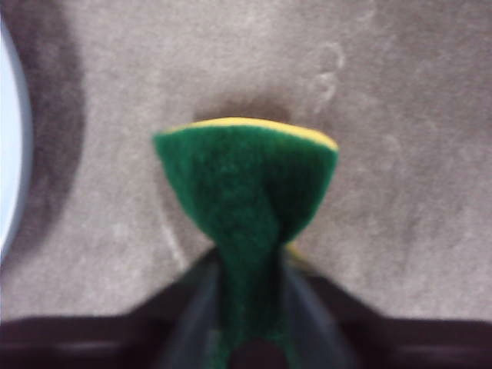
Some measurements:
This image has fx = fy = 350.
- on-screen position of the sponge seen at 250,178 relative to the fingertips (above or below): above
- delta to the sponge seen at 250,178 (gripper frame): left 0.0 in, then up 1.1 in, then forward 0.2 in
